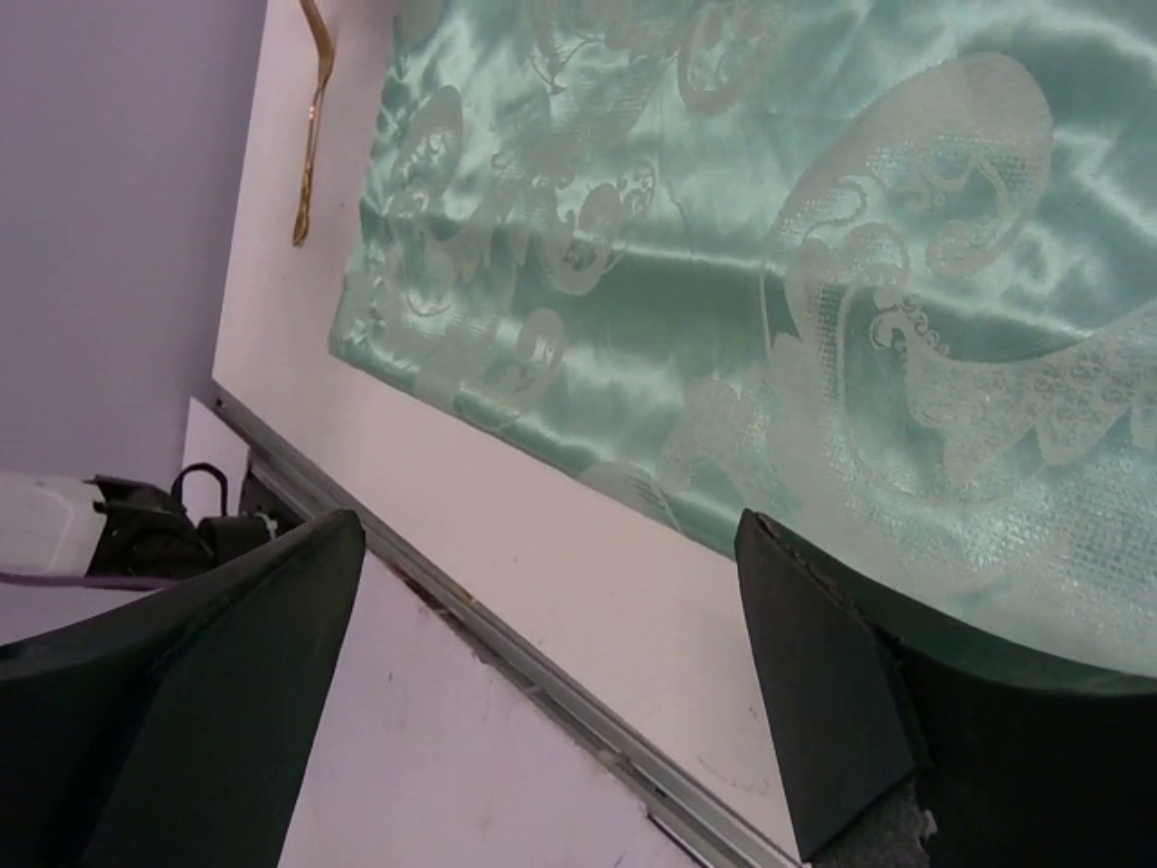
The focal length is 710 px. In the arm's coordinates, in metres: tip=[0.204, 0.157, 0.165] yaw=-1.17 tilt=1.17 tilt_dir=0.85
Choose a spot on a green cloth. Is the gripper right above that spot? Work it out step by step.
Green cloth: pixel (801, 261)
Going straight down, the gripper lands at: (857, 520)
Offset right in the picture ≈ -0.018 m
Offset up in the picture ≈ 0.099 m
Picture right, in the arm's axes = (cos(yaw), sin(yaw)) = (cos(-1.17), sin(-1.17)) = (0.390, -0.921)
Picture up, in the arm's axes = (-sin(yaw), cos(yaw)) = (0.921, 0.390)
Move = offset right · picture right + offset up · picture up = -0.018 · (0.390, -0.921) + 0.099 · (0.921, 0.390) = (0.084, 0.055) m
Goal = tip + move = (0.204, 0.157) + (0.084, 0.055) = (0.288, 0.212) m
Distance to move = √(0.084² + 0.055²) = 0.100 m
Lined up (within 0.02 m)? 0.100 ≥ 0.02, so no
